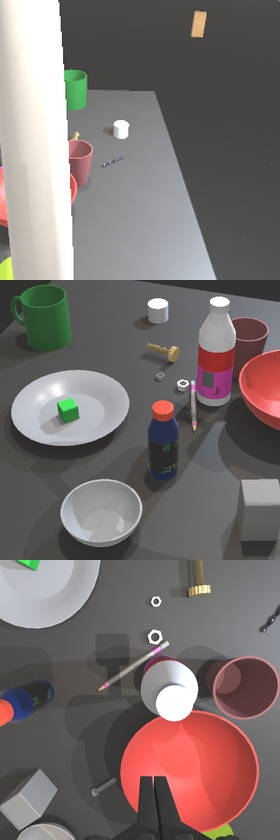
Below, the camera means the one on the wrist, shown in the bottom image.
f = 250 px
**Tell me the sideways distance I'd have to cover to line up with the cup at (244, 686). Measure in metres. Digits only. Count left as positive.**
-0.154

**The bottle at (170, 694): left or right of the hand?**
right

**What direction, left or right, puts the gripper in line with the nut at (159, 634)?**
right

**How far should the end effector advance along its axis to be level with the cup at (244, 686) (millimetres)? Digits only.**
252

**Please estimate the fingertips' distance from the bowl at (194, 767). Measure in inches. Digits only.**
12.6

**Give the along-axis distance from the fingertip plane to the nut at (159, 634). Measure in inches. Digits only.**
10.9

